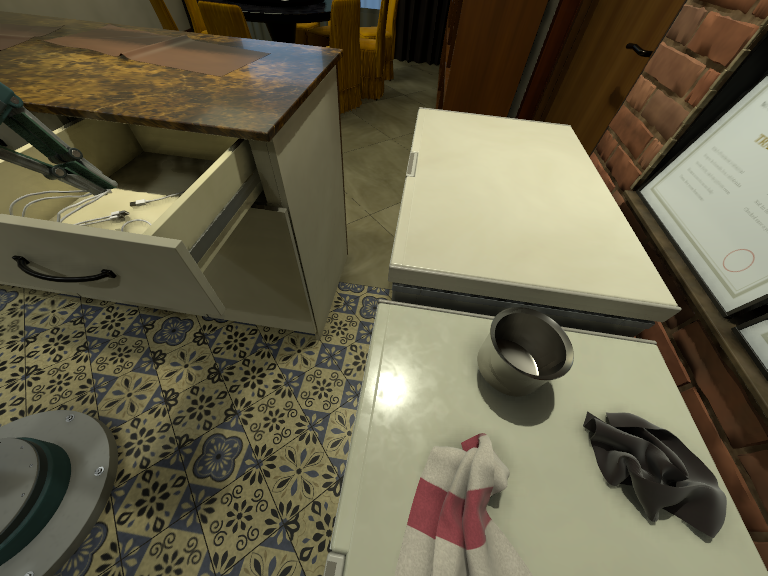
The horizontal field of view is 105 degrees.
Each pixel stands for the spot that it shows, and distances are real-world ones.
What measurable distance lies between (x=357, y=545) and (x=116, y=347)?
57.34 inches

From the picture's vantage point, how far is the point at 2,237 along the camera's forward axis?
46.4cm

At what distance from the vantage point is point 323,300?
1309 millimetres

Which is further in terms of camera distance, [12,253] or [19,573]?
[19,573]

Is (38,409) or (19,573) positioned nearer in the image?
(19,573)

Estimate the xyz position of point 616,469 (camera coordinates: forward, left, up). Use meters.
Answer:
(0.432, -0.343, -0.268)

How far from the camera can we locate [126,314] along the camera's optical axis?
4.562 feet

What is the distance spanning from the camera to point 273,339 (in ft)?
4.436

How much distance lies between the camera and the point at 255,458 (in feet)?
3.460

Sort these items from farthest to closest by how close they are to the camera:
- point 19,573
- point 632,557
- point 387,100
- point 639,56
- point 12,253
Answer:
point 387,100
point 639,56
point 19,573
point 12,253
point 632,557

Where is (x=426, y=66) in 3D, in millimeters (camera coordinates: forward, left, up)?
(4105, -596, 3105)

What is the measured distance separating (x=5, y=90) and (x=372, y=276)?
131.0 centimetres

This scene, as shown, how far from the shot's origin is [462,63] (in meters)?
1.598

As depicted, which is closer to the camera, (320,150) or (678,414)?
(678,414)

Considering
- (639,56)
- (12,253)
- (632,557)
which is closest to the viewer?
(632,557)

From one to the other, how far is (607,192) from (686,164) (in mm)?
156

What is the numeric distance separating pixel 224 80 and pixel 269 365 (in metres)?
1.019

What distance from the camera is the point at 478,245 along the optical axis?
2.111 feet

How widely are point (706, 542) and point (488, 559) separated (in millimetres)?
319

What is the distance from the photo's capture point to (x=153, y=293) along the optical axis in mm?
532

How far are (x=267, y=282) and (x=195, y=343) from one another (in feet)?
1.935

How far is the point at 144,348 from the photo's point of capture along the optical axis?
129.0 cm

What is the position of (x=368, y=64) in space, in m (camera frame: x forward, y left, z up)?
(2.960, 0.157, 2.259)
